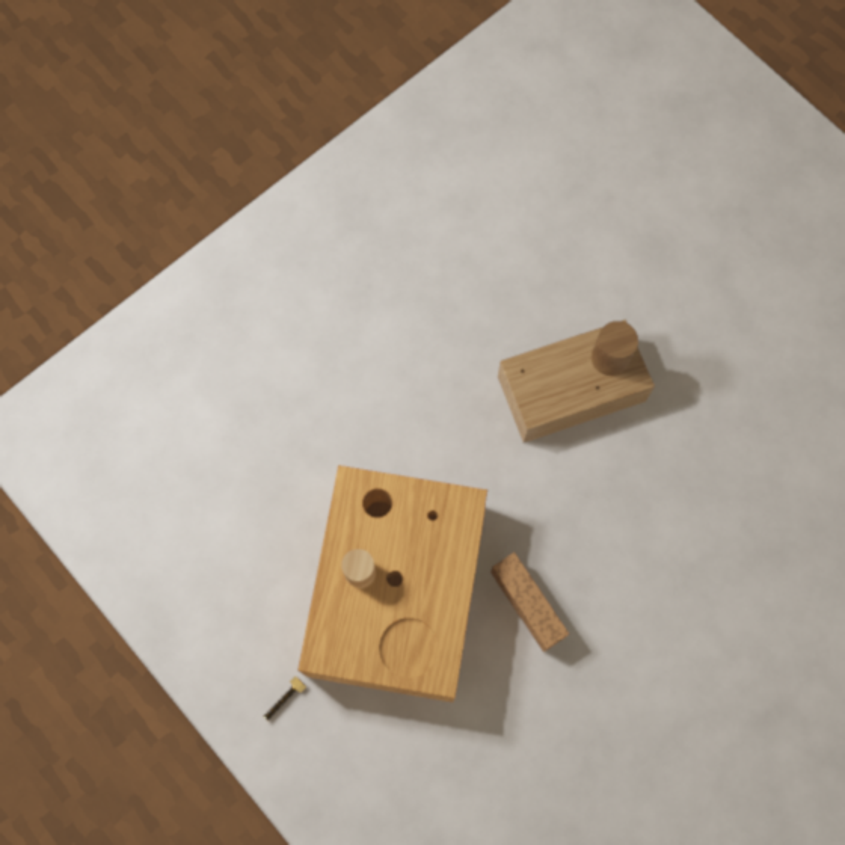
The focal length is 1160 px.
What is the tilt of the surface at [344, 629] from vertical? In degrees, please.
About 90°
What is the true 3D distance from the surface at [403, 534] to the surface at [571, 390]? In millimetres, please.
About 208 mm
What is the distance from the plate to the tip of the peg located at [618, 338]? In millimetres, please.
About 50 mm
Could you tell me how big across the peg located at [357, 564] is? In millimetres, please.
About 27 mm
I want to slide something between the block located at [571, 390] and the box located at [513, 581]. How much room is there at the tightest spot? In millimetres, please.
About 111 mm
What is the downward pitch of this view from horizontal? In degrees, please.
About 73°
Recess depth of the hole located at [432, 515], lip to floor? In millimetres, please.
About 19 mm
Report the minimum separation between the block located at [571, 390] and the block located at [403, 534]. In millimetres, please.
About 72 mm
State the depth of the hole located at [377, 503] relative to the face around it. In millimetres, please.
About 53 mm
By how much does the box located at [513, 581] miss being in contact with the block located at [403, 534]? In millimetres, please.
About 15 mm
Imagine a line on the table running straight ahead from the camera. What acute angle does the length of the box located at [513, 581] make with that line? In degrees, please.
About 32°
